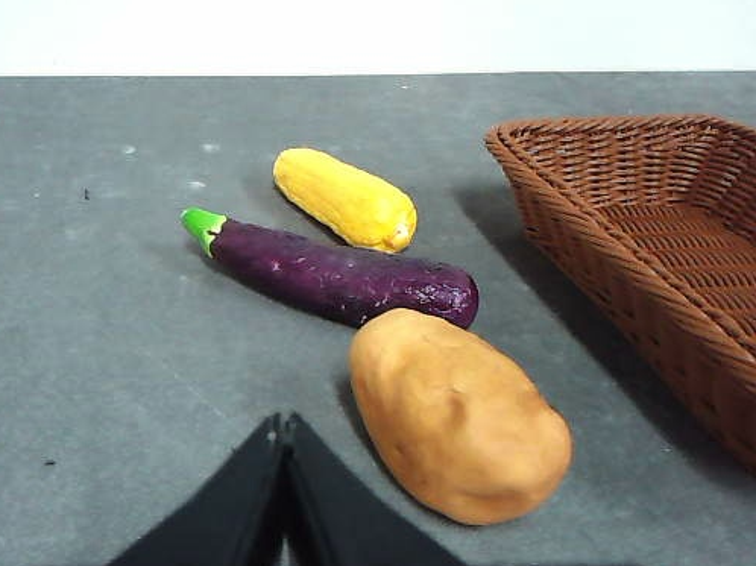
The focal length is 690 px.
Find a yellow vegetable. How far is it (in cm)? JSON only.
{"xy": [371, 213], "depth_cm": 40.8}
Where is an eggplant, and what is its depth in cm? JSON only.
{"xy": [343, 284], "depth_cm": 34.8}
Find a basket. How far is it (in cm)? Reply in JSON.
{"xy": [641, 204], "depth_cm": 48.4}
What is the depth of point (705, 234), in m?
0.455
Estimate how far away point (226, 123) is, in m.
0.605
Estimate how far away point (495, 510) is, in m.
0.242
